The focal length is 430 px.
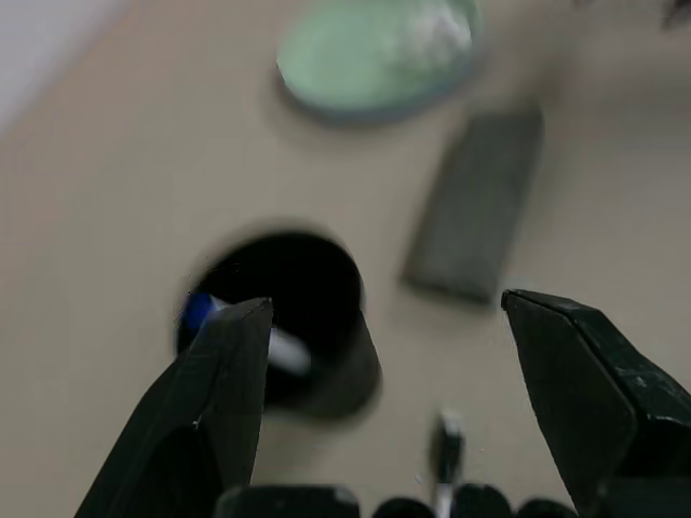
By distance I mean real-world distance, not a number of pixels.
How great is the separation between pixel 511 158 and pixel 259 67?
0.29 m

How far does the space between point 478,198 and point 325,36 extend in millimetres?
270

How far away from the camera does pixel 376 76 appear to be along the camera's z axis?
1.259ft

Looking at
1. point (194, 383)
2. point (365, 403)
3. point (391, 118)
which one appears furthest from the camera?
point (391, 118)

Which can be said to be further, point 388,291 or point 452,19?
point 452,19

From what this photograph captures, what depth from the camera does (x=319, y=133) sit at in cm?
37.6

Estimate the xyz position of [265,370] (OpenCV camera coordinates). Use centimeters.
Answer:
(-1.8, 2.5, 9.6)

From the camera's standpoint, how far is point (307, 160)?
14.32 inches

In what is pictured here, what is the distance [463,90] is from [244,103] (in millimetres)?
210

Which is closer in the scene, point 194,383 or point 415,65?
point 194,383

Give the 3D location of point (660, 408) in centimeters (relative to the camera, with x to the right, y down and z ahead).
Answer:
(4.4, 2.1, 5.9)

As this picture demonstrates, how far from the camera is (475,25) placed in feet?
1.27

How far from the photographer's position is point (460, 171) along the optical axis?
0.954 ft

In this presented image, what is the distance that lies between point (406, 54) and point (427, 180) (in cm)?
14.3

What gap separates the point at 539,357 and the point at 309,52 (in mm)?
416

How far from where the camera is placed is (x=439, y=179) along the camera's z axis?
0.32 metres

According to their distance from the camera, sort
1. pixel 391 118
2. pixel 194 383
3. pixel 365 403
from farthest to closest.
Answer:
pixel 391 118
pixel 365 403
pixel 194 383

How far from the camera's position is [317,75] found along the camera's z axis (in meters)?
0.40

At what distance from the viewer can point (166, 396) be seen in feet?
0.21

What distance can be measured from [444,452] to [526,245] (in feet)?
0.48

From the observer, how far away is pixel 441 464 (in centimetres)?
23.7

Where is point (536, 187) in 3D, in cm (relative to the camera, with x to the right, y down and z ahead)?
(13.7, -5.4, 30.7)

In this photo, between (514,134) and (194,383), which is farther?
(514,134)
